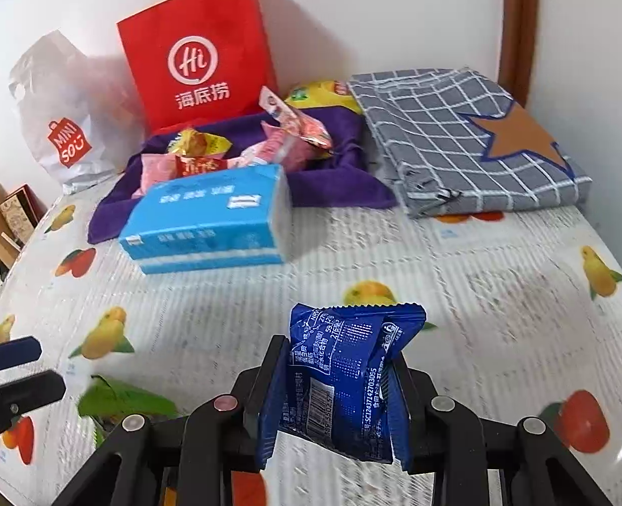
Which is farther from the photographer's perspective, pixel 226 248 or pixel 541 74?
pixel 541 74

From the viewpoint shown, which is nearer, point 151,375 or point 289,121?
point 151,375

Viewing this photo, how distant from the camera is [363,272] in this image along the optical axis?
255 mm

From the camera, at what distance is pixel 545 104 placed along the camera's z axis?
0.411 metres

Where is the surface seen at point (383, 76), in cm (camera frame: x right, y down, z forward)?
(11.8, -30.4, 46.1)

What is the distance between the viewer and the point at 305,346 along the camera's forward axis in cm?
10.5

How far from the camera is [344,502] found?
137mm

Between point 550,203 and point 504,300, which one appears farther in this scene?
point 550,203

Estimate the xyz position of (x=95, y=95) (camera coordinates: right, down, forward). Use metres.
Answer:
(-0.374, -0.272, 0.384)

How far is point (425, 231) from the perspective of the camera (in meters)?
0.279

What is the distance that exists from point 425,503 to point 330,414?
11.3 cm

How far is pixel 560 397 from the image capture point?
146 mm

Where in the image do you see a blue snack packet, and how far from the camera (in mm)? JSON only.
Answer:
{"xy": [348, 377], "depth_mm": 93}

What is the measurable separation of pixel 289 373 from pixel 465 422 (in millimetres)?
63

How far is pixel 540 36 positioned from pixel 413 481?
26.95 inches

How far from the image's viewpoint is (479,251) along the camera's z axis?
0.824 feet

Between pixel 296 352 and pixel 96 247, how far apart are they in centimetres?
37.3

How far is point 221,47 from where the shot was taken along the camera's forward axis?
1.238 feet
